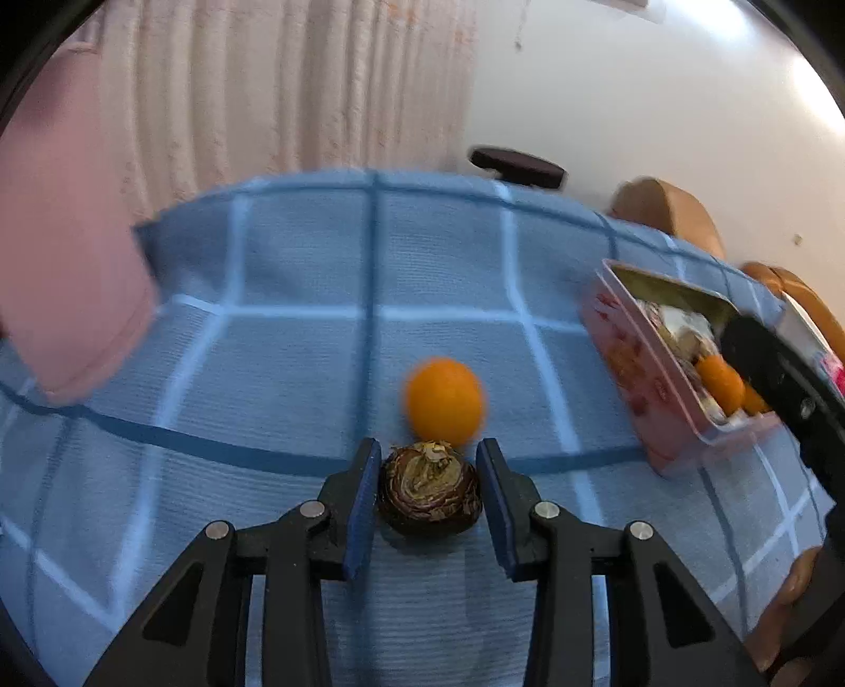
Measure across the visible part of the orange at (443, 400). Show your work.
Actual size ≈ 3.4 cm
Endpoints: (405, 393), (485, 408)
Apparent size = √((485 − 405)² + (408 − 393)²) = 81 px
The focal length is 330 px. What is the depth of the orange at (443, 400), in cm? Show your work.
Depth = focal length × actual size ÷ apparent size = 330 × 3.4 ÷ 81 = 13.9 cm
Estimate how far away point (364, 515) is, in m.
0.085
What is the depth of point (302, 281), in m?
0.205
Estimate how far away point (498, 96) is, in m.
1.686
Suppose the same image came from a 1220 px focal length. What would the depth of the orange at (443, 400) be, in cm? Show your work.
Depth = focal length × actual size ÷ apparent size = 1220 × 3.4 ÷ 81 = 51.2 cm
